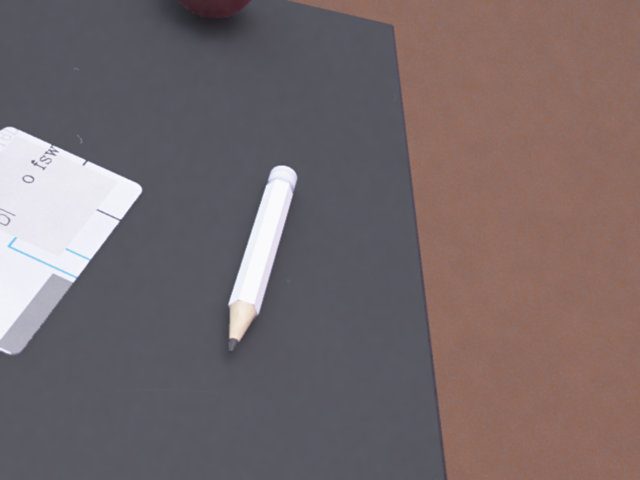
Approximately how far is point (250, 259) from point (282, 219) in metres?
0.026

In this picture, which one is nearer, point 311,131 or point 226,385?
point 226,385

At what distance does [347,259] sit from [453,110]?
1.459 m

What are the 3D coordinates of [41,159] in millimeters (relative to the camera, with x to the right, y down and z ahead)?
(-97, -28, 359)

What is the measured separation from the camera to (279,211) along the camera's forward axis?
0.362 metres

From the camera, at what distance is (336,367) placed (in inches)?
13.10

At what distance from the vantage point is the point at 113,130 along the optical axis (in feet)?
1.249

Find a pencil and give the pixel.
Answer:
(260,252)

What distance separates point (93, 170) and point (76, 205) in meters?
0.019

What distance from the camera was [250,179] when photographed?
383mm

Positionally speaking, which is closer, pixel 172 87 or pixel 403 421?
pixel 403 421

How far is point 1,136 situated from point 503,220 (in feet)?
4.342

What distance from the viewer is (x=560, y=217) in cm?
166.8

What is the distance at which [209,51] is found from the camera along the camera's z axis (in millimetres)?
430

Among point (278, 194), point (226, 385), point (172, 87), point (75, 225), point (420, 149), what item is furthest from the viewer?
point (420, 149)

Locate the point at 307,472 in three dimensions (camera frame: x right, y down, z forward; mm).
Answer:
(-4, 68, 303)

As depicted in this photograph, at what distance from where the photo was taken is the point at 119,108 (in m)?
0.390

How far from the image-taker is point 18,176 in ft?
1.150
